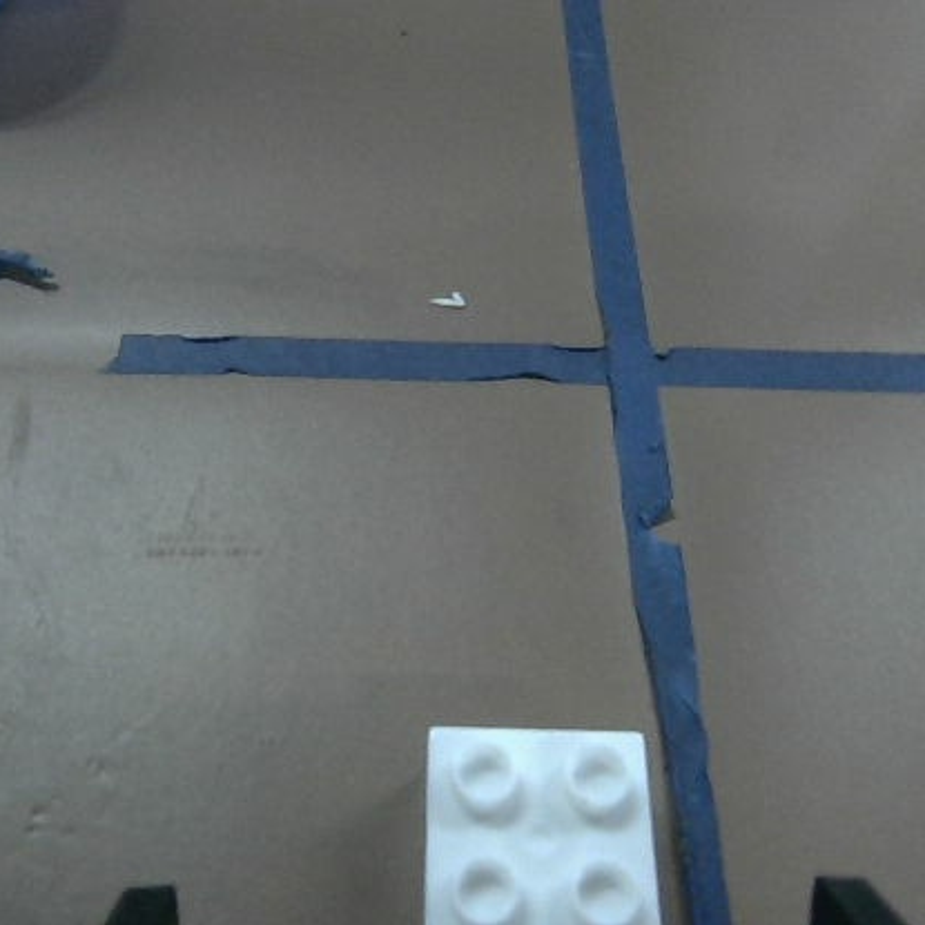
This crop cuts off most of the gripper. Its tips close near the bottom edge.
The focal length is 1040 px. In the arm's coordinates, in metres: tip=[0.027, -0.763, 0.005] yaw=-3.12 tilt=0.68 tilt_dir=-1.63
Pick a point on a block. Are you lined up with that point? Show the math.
Block: pixel (538, 874)
Going straight down, the gripper lands at: (488, 908)
Error right in the picture: about 0.004 m
Error up in the picture: about -0.001 m
Picture right, in the arm's axes = (cos(yaw), sin(yaw)) = (cos(-3.12), sin(-3.12)) = (-1.000, -0.022)
Picture up, in the arm's axes = (-sin(yaw), cos(yaw)) = (0.022, -1.000)
Move = error right * picture right + error up * picture up = 0.004 * (-1.000, -0.022) + (-0.001) * (0.022, -1.000) = (-0.004, 0.001) m
New position = tip + move = (0.027, -0.763) + (-0.004, 0.001) = (0.023, -0.762) m
Length of the move = sqrt((-0.004)^2 + 0.001^2) = 0.004 m
Lined up (within 0.02 m)? 0.004 < 0.02, so yes
